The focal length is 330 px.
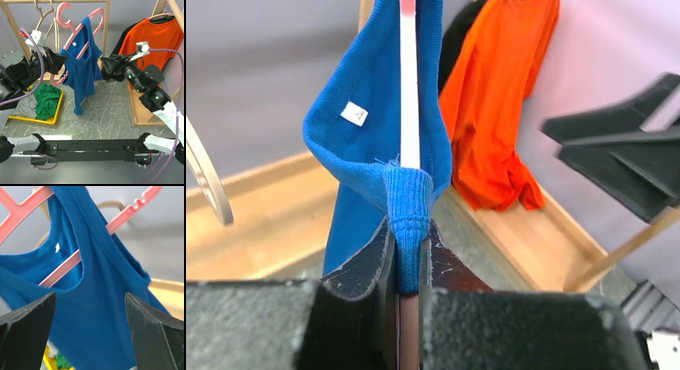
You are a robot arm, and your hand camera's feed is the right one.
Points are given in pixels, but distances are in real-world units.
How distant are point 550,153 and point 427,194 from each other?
86.4 cm

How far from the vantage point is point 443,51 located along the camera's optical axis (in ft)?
1.69

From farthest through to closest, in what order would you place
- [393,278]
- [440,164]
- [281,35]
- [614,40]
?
[614,40] > [281,35] > [440,164] > [393,278]

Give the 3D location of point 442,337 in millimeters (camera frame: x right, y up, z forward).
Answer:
(1, -15, 31)

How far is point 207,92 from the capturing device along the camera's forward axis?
1.866ft

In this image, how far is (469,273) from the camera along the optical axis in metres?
0.09

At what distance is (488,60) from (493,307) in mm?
575

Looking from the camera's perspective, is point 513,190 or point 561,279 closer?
point 561,279

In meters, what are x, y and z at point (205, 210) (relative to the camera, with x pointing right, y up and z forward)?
(-0.459, -0.051, 0.650)

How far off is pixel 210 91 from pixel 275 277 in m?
0.35

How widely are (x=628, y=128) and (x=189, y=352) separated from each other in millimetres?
339

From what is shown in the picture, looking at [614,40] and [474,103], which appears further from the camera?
[614,40]

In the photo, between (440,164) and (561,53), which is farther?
(561,53)

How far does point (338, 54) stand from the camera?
0.67 metres

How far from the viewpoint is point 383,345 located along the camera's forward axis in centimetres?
6.0

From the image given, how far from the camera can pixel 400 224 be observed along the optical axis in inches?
4.47

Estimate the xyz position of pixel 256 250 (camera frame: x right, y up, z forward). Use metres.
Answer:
(-0.343, -0.127, 0.627)

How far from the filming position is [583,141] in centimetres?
23.8

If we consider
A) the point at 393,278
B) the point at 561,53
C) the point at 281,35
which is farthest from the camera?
the point at 561,53

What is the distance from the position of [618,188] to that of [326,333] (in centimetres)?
24.8

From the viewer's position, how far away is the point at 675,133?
0.21 meters

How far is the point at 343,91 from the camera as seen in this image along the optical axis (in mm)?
203

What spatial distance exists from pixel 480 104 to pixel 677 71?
38.3cm
